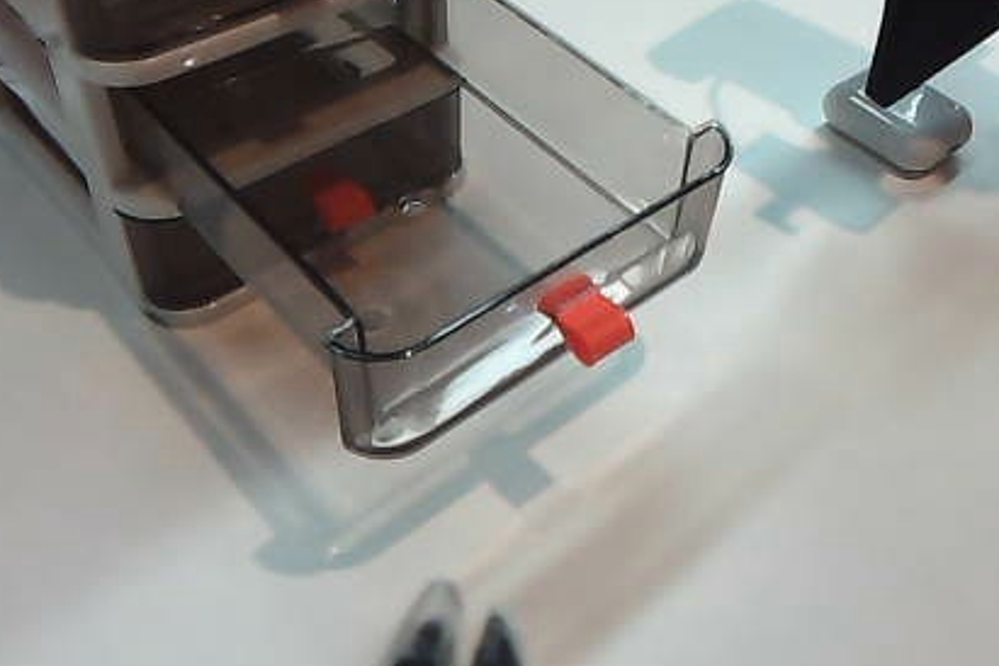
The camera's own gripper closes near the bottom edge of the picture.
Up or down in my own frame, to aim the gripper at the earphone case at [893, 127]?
Down.

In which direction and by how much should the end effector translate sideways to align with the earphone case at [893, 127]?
Right 138 mm.

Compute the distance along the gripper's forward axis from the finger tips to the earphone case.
348 mm.

